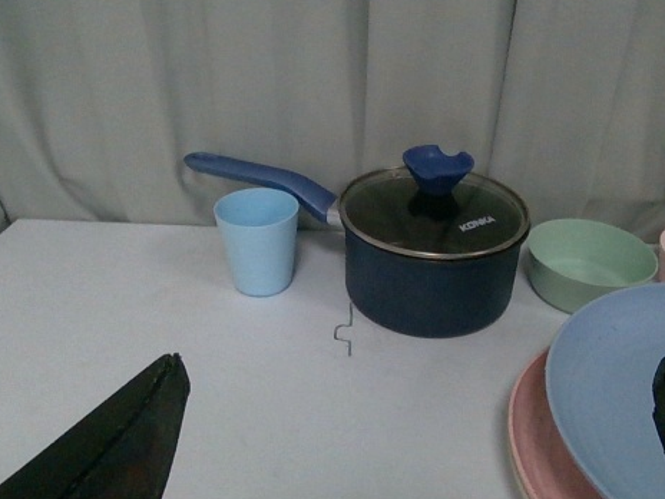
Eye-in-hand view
### How far is the blue plate at 615,382 from the fingertips, broken down into sideways, up-down and forward-back in mm?
right 189 mm / down 242 mm / forward 244 mm

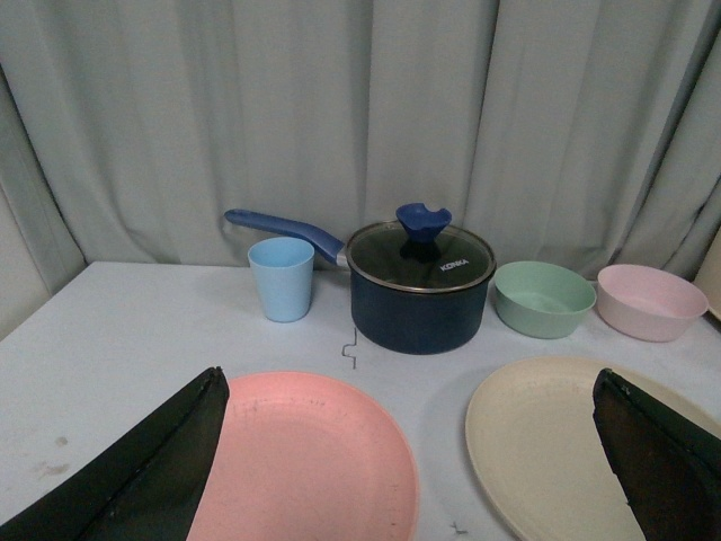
### How far is the pink plate at 304,461 from the fingertips, broken down into sideways, up-down and forward-back in mm?
left 55 mm / down 251 mm / forward 170 mm

